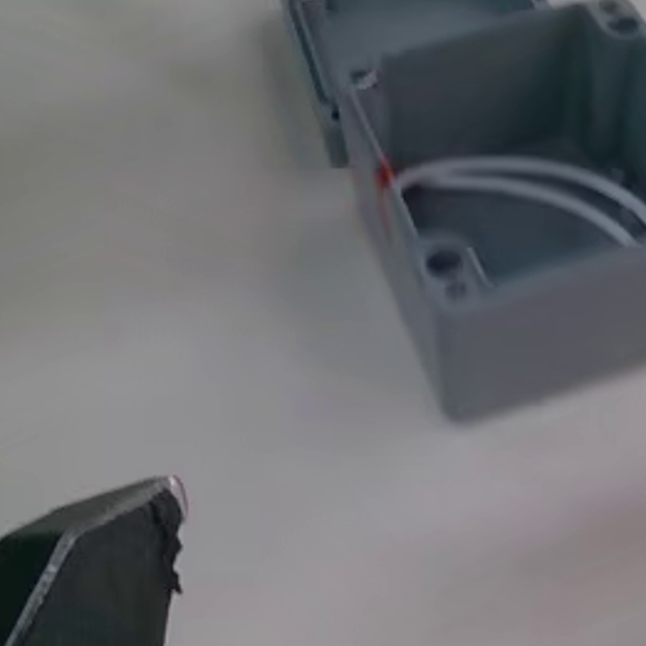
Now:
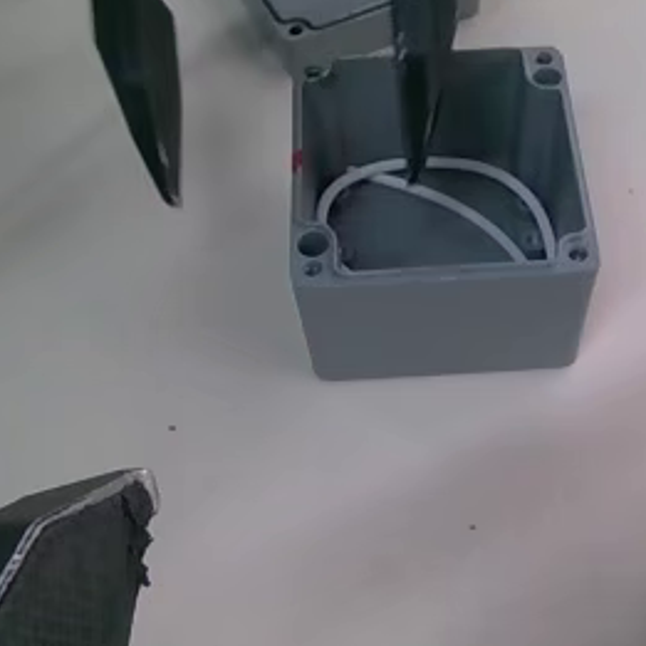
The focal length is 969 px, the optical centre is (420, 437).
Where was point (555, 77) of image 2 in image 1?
moved
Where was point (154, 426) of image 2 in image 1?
hidden
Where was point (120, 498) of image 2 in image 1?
on the gripper
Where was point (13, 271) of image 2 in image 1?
out of view
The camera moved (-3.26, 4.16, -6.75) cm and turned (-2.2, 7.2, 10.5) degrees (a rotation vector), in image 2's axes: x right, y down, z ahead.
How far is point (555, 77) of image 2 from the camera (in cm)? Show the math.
Match in image 1: it moved, so can't triangulate
Estimated depth ≈ 24.9 cm
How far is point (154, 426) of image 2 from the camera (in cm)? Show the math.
Match in image 1: hidden, so can't triangulate
Estimated depth ≈ 24.6 cm
